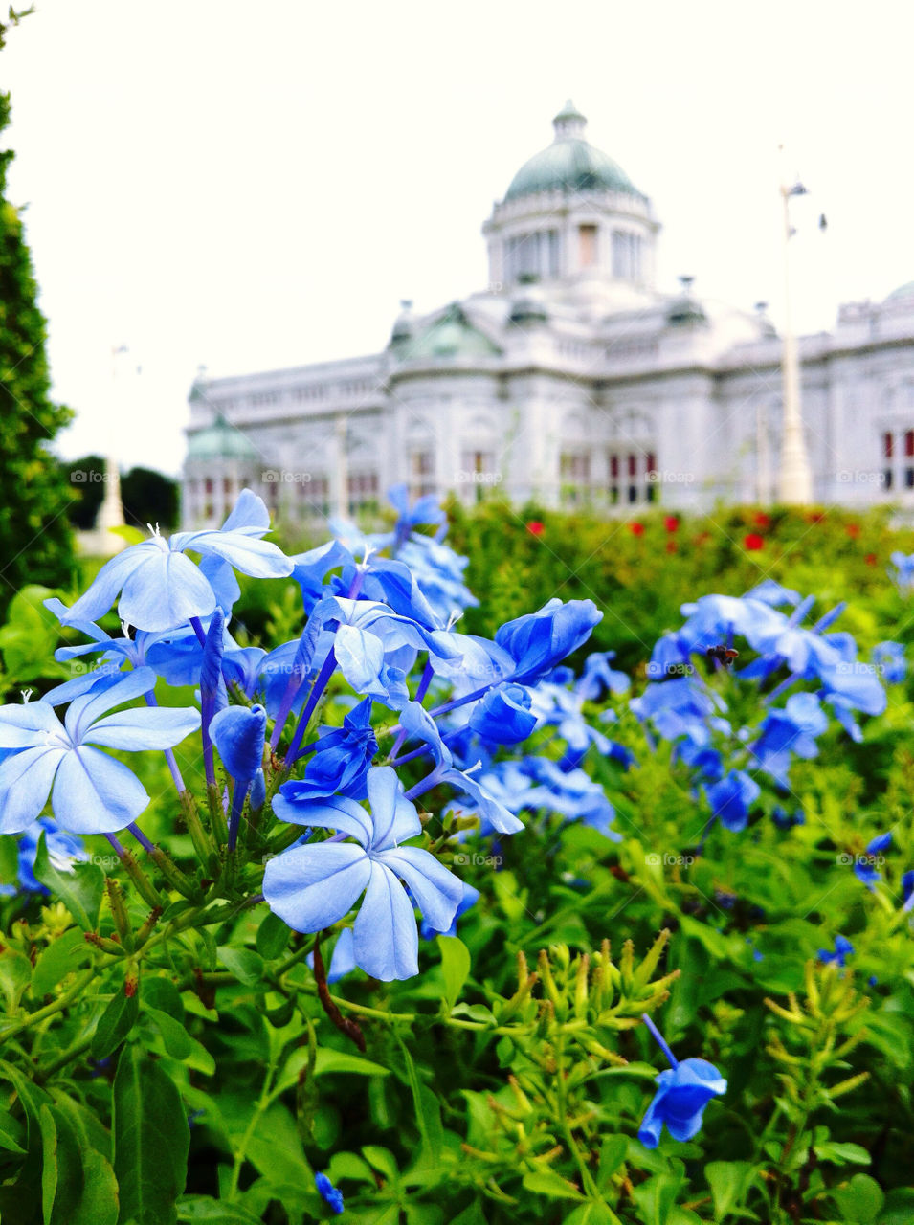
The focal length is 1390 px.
Physically, the drooping blue flower @ (176, 576) is about 3.3cm in length.
